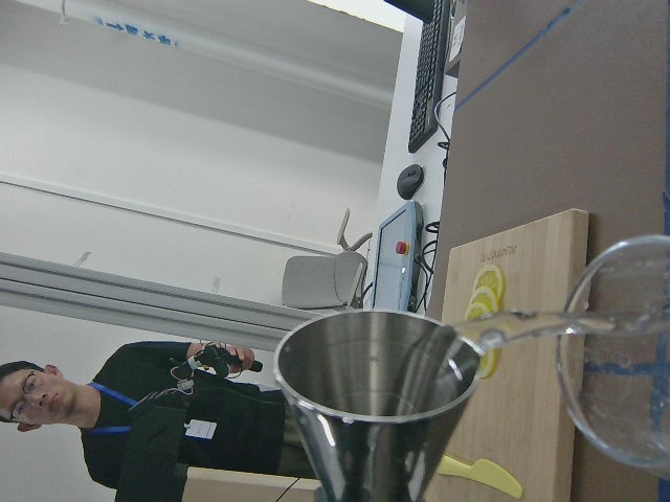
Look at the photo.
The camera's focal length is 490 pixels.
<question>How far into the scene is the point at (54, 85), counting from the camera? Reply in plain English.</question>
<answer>From the viewpoint of this photo, the point at (54, 85) is 253.8 cm away.</answer>
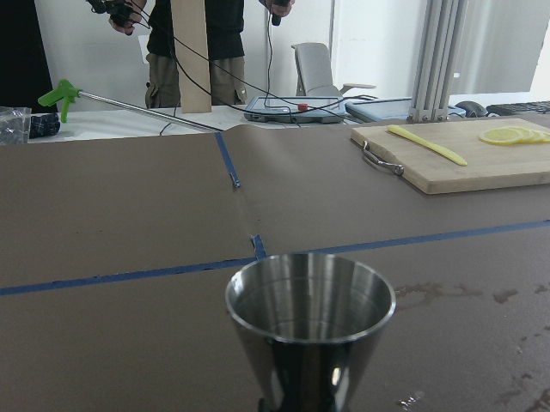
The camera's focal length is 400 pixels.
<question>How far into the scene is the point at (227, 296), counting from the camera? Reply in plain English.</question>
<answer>From the viewpoint of this photo, the point at (227, 296) is 16.7 cm away.</answer>
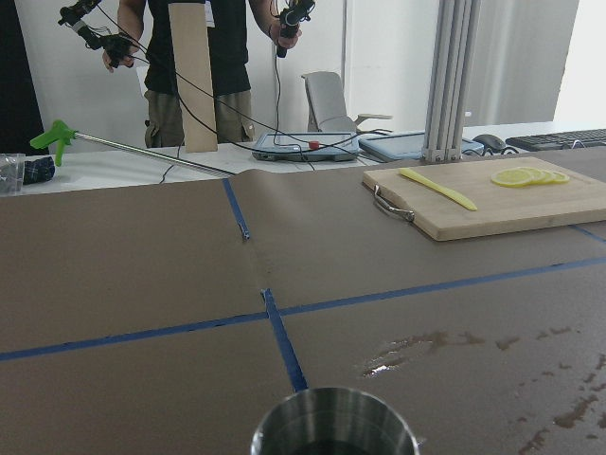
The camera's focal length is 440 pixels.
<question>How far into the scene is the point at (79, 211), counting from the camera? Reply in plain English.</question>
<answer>From the viewpoint of this photo, the point at (79, 211) is 60.5 cm away.</answer>
